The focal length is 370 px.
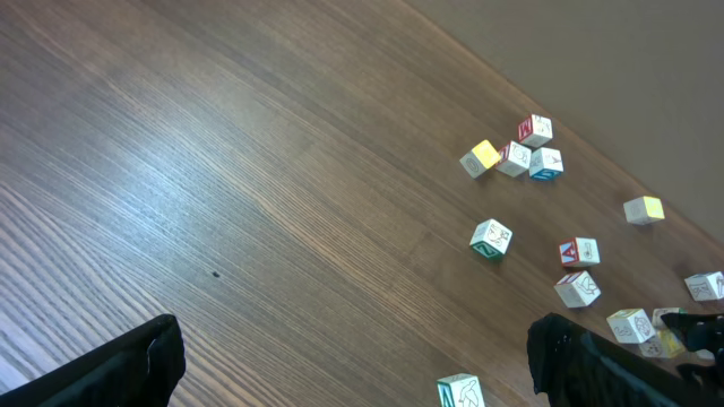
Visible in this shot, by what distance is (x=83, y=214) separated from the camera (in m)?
0.327

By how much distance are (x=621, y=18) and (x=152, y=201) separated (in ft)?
1.778

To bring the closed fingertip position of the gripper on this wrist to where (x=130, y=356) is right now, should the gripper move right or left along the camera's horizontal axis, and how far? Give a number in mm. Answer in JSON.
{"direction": "left", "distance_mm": 47}

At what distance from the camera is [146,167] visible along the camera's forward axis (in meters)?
0.356

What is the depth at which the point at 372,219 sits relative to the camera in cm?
40.4

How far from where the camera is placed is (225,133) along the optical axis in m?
0.391

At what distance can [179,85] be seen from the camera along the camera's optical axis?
396mm

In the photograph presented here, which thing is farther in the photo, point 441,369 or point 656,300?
point 656,300

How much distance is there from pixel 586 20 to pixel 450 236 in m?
0.307

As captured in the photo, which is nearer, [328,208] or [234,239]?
[234,239]

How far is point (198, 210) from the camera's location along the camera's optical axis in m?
0.356

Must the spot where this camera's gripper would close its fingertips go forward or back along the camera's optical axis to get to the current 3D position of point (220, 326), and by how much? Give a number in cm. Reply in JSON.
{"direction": "forward", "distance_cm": 23.1}

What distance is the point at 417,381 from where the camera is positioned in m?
0.358

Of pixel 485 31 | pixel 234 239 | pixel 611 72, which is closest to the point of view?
pixel 234 239

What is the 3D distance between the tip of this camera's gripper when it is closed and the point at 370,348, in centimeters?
28.2

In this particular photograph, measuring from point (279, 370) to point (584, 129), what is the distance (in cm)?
52.5

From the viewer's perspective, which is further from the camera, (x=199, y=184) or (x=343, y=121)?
(x=343, y=121)

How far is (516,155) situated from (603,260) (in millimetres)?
183

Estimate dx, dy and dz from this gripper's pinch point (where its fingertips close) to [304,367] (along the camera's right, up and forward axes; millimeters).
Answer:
(-51, -116, 239)

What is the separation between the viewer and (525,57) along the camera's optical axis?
509 millimetres

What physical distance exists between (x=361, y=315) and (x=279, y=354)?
0.084 meters

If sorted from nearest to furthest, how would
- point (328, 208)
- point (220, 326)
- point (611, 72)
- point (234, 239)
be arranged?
point (220, 326), point (234, 239), point (328, 208), point (611, 72)

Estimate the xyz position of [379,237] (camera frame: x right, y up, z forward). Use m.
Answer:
(0.019, -0.036, 0.399)

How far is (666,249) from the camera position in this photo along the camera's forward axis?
514mm

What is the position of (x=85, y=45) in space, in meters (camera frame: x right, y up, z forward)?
(-0.291, 0.167, 0.382)

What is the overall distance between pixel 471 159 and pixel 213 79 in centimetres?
31.4

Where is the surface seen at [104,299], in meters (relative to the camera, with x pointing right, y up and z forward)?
(-0.220, -0.081, 0.310)
